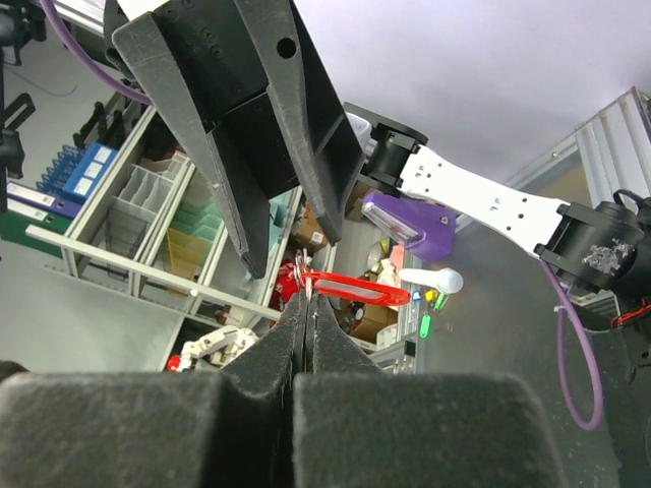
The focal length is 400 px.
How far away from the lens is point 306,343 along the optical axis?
9.6 cm

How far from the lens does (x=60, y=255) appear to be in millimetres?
2072

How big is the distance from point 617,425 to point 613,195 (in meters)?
0.267

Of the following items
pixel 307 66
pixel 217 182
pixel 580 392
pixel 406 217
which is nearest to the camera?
pixel 217 182

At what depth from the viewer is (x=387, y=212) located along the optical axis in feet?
2.724

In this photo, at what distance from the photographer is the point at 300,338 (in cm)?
9.8

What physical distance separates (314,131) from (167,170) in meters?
2.287

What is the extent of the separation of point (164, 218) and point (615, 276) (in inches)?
78.83

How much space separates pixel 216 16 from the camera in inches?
6.68

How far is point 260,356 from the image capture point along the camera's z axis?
0.283 ft

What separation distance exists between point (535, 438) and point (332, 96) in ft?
0.595

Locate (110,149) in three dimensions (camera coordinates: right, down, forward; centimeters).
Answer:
(-114.1, -50.5, 207.4)

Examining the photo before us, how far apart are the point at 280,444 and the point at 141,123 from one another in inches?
97.96

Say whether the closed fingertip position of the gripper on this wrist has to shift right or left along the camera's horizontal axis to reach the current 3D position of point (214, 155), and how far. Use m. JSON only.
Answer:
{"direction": "left", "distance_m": 0.039}

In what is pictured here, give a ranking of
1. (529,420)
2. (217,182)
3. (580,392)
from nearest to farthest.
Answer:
(529,420) → (217,182) → (580,392)

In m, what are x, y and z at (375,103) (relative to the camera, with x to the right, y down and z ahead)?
(0.081, -0.242, 0.675)

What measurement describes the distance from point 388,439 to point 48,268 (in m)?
2.674

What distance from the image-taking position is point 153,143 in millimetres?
2309

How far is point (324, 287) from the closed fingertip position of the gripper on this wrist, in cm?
1.0

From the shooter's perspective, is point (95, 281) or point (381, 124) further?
point (95, 281)

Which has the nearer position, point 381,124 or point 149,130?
point 381,124

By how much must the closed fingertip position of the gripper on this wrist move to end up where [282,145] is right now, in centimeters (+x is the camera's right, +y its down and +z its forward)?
(-1.7, -7.0, 5.0)

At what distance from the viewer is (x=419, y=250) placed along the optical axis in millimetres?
886

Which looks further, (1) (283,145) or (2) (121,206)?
(2) (121,206)

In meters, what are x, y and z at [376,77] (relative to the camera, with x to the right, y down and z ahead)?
(0.077, -0.268, 0.631)

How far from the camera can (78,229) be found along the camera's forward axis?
1.825m

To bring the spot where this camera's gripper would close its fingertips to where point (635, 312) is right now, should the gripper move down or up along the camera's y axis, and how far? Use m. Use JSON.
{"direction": "down", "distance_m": 0.055}
